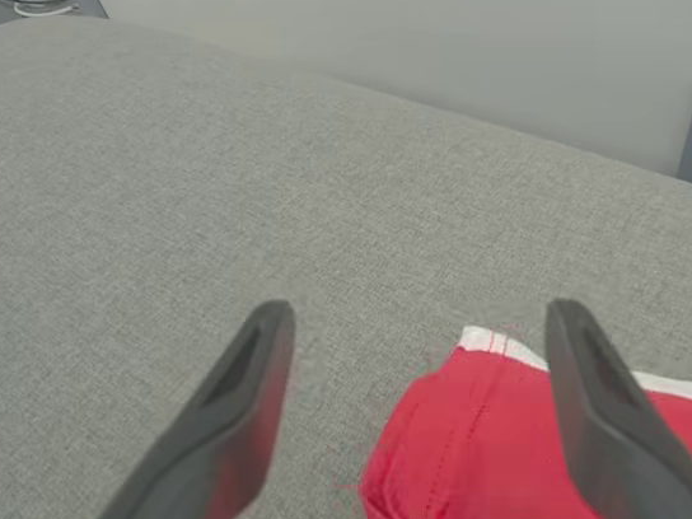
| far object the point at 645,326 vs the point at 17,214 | the point at 17,214 |
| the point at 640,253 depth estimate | 25.1 centimetres |
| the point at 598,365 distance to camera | 8.7 centimetres |
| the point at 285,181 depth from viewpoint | 31.9 centimetres |
